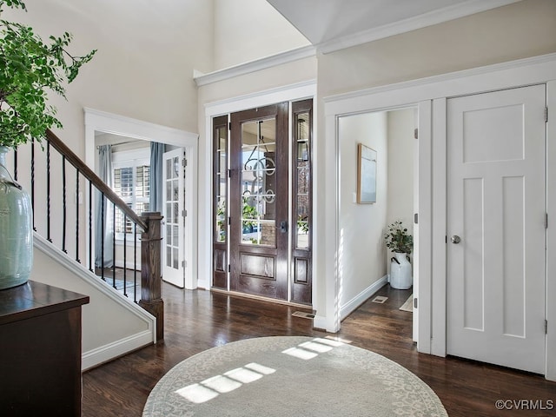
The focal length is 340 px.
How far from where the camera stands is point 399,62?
2781 mm

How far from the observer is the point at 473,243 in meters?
2.52

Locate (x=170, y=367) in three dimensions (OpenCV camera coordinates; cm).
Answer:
(-77, 115, 244)

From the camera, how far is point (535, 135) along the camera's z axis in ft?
7.57

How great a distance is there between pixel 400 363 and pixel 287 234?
1.92 metres

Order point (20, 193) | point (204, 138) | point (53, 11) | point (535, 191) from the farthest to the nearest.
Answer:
1. point (204, 138)
2. point (53, 11)
3. point (535, 191)
4. point (20, 193)

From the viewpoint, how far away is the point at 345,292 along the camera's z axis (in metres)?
3.54

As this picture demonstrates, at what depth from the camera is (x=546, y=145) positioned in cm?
227

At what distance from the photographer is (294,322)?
3.37 meters

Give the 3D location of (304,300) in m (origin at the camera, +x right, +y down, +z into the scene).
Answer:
(0.31, 1.06, 3.91)

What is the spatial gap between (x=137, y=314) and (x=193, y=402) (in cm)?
100

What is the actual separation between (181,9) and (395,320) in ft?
15.4

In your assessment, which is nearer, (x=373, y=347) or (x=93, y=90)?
(x=373, y=347)

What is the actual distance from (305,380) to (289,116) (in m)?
2.82

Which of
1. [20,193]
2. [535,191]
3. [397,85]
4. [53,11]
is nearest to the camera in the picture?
[20,193]

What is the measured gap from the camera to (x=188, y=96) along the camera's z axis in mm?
4598

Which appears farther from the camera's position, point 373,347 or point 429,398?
point 373,347

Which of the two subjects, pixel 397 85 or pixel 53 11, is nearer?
pixel 397 85

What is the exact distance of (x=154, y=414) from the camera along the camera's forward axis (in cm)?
186

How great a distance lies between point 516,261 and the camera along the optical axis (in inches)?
94.0

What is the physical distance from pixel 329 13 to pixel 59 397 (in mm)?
2822

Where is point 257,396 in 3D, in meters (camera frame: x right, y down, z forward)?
(-0.12, 1.15, 2.06)

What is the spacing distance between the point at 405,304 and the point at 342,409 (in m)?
2.37
